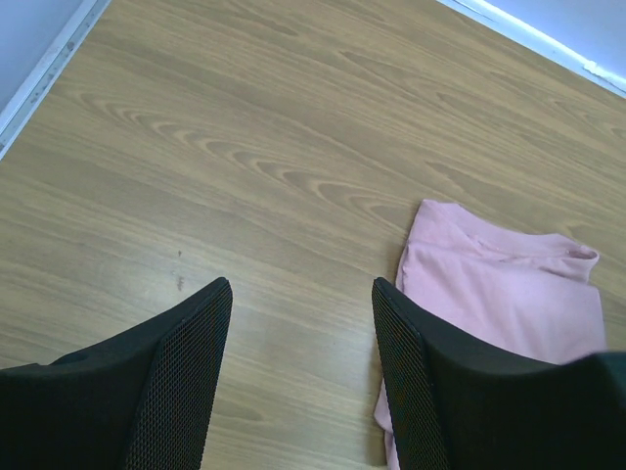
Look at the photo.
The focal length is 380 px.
**Question:** If I'm looking through this camera, how far away is the pink cloth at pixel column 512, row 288?
**Answer:** approximately 36.7 cm

**Question:** Camera view: the pink cloth left or right of the gripper?
**Answer:** right

